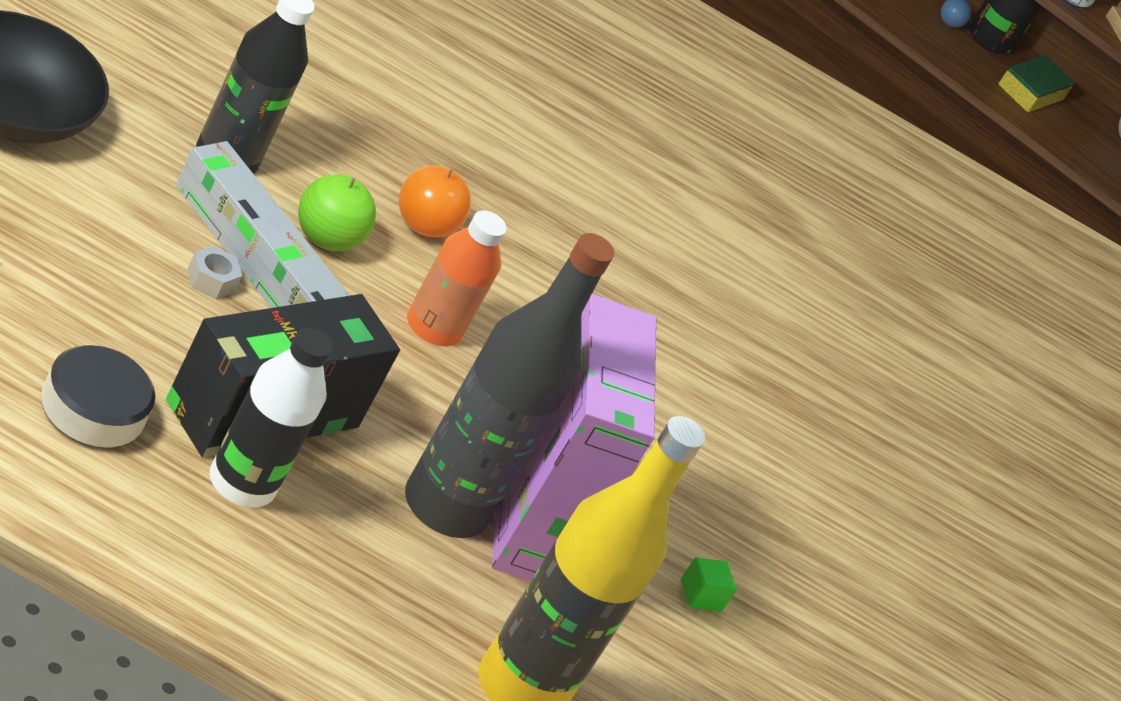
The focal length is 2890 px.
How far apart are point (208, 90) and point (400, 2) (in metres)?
0.298

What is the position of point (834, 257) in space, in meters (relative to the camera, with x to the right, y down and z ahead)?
(0.271, -0.092, 2.864)

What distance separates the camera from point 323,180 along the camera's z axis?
252.5 centimetres

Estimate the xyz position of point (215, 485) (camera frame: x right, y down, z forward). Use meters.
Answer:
(-0.273, 0.107, 2.287)

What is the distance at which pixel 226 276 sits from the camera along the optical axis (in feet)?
8.000

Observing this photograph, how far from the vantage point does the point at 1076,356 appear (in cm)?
291.9

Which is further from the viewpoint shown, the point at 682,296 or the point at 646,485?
the point at 682,296

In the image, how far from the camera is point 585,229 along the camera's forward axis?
2.728 m

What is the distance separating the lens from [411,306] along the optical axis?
2528mm

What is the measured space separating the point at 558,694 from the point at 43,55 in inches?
29.90

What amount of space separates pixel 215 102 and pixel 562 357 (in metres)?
0.484

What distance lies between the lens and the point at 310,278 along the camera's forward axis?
2440mm

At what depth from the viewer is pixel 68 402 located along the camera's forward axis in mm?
2241

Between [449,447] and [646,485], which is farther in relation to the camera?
[449,447]

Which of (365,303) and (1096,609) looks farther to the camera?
(1096,609)

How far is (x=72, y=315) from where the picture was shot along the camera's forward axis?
7.739 feet

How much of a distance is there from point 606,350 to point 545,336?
0.084 m
